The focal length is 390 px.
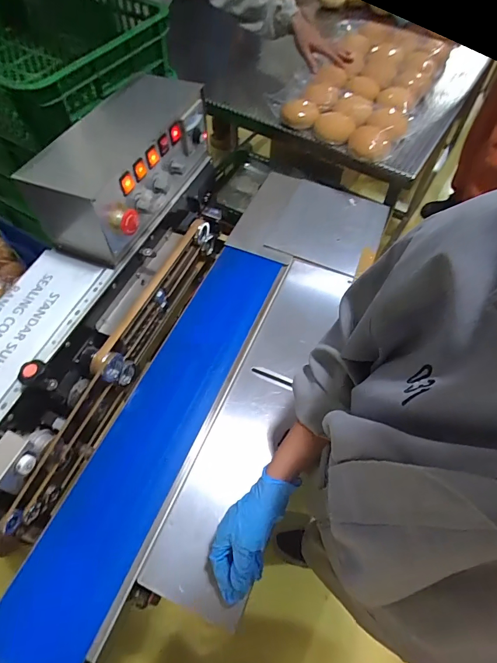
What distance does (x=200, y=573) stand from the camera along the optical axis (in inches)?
21.20

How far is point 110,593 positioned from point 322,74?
48.06 inches

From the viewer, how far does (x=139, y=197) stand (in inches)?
25.26

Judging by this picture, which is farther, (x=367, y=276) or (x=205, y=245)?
(x=205, y=245)

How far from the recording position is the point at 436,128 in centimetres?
93.7

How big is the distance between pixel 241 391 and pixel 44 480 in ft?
1.05

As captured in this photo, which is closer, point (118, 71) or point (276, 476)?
point (276, 476)

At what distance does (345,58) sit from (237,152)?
0.83 metres

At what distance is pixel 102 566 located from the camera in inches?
24.42

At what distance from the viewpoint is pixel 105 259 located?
66.4 centimetres

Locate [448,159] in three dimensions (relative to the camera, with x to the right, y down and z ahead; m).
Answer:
(0.908, -0.781, 1.764)

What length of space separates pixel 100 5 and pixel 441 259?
128.1 centimetres

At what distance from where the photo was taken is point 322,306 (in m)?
0.90

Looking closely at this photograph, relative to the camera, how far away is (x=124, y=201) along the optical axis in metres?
0.60

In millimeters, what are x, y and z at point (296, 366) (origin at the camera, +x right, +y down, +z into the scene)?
(87, 64, 715)

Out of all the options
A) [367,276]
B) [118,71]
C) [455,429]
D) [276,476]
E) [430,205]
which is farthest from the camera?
[430,205]

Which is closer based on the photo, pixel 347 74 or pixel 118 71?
pixel 118 71

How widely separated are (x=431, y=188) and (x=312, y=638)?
5.990 feet

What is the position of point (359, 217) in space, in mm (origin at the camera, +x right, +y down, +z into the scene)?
(253, -259, 887)

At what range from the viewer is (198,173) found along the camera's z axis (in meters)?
0.77

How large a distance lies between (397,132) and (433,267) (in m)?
0.80

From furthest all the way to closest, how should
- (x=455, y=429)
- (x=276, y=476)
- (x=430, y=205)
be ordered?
(x=430, y=205) > (x=276, y=476) > (x=455, y=429)

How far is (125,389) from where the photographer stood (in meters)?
0.68
